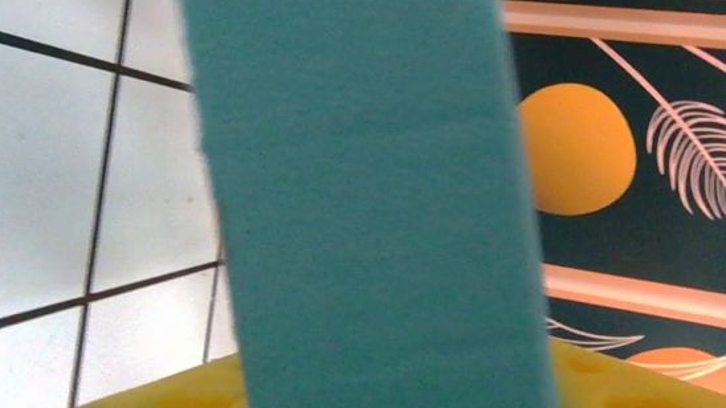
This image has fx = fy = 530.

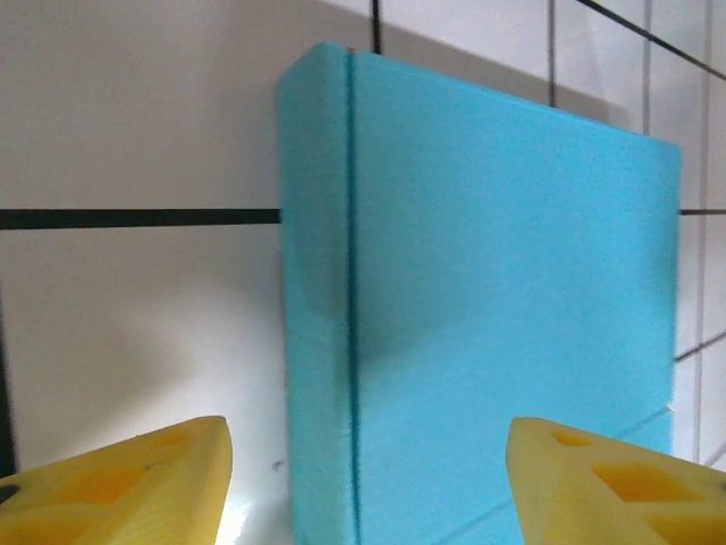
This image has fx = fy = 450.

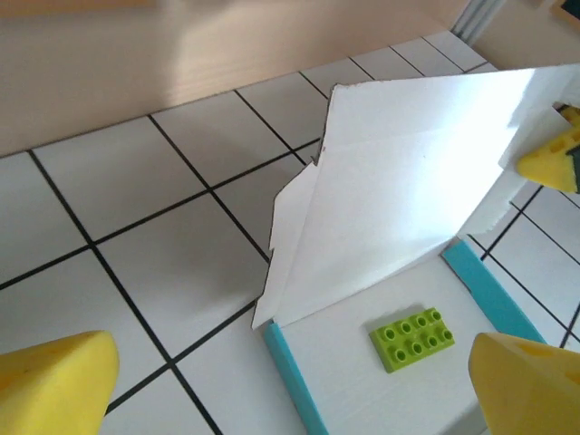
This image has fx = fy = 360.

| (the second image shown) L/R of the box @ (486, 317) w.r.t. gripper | Right. |
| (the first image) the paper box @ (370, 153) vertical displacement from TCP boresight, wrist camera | 0.050 m up. |
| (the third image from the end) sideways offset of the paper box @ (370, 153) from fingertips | 0.005 m left. |
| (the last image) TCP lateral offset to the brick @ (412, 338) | 0.093 m right. |
